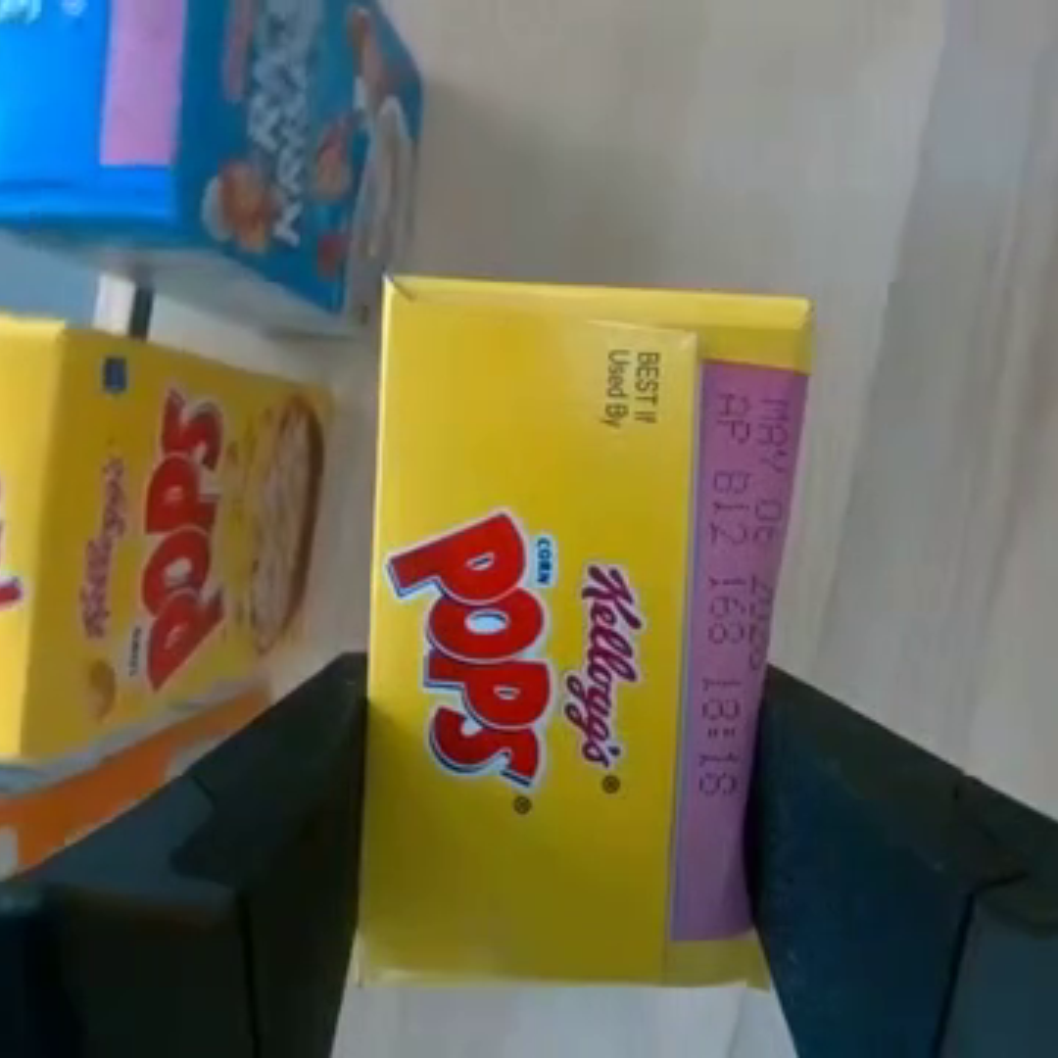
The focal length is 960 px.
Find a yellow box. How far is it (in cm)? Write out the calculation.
Location: (571, 636)
Opposite edges: (567, 981), (599, 288)
Size in the image = √((599 - 567)² + (981 - 288)²) = 694 px
Real size ≈ 6.6 cm
Distance = focal length · real size / size in the image = 960 · 6.6 / 694 = 9.1 cm
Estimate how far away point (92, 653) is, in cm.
16.3
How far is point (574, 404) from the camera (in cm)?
8.7
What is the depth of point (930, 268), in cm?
27.0
